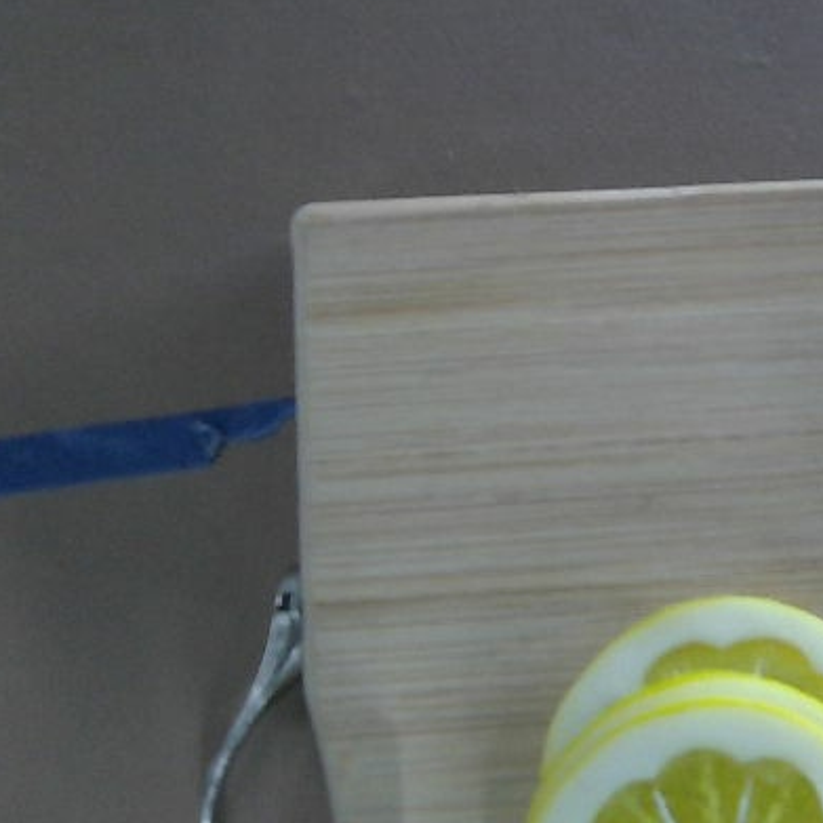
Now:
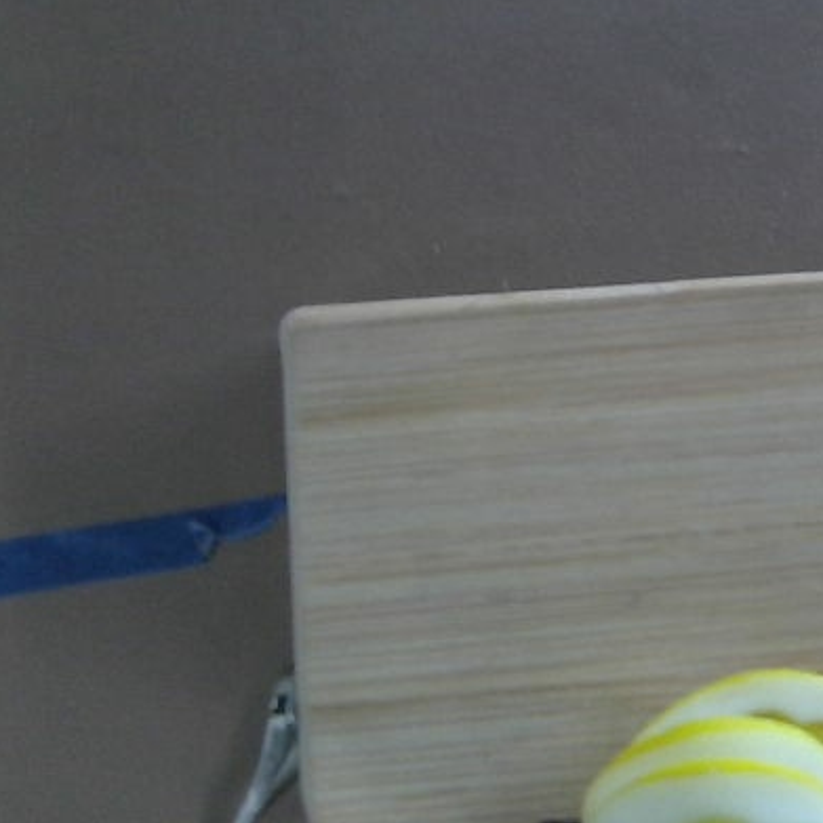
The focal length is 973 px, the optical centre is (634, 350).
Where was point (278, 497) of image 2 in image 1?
[287, 400]
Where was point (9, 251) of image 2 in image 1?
[18, 146]
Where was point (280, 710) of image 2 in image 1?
[285, 607]
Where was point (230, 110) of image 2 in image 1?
[243, 9]
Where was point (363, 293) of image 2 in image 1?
[375, 197]
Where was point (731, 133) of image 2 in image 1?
[751, 44]
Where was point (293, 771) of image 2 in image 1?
[297, 667]
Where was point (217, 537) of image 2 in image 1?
[224, 438]
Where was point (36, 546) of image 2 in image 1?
[41, 443]
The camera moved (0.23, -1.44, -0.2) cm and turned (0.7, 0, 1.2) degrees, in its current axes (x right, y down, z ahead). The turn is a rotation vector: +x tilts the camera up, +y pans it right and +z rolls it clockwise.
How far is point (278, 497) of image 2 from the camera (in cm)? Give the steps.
In image 1: (287, 400)
Lens distortion: small
With the camera's turn undone = (287, 400) rotated by (-0.7, 0, -1.2) degrees = (288, 419)
Shift in y = 419 - 497 = -78 px
Pixels from centre = 419 - 350 = 69 px
Depth = (focal length * move down - pixels from centre * move ahead) / shift = (973 * (-1.44) - 69 * (-0.2)) / (-78) = (-1401.12 - (-13.8)) / (-78) = -1387.32 / (-78) = 17.8 cm
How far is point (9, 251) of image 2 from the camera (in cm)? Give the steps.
In image 1: (18, 146)
Lens distortion: small
With the camera's turn undone = (18, 146) rotated by (-0.7, 0, -1.2) degrees = (15, 171)
Shift in y = 171 - 251 = -80 px
Pixels from centre = 171 - 350 = -179 px
Depth = (focal length * move down - pixels from centre * move ahead) / shift = (973 * (-1.44) - (-179) * (-0.2)) / (-80) = (-1401.12 - 35.8) / (-80) = -1436.92 / (-80) = 18.0 cm
